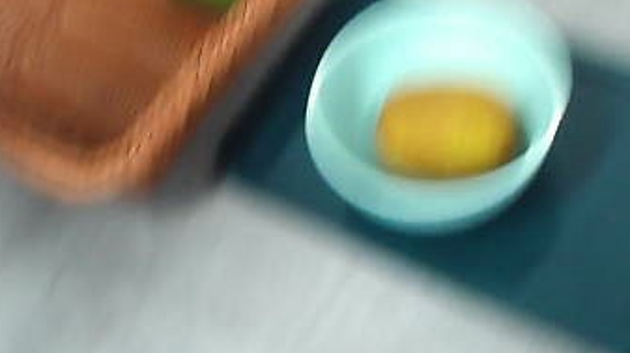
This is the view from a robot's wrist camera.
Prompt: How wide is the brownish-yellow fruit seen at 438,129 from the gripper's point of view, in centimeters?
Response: 4.5 cm.

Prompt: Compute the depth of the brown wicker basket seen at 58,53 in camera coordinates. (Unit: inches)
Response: 21.1 in.

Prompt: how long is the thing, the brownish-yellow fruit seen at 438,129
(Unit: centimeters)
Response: 6.9 cm.

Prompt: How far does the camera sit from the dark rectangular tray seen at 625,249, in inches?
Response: 15.8 in.

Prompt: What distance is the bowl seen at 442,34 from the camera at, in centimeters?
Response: 43.3 cm.

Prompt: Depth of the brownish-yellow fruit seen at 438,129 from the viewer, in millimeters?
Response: 404 mm.

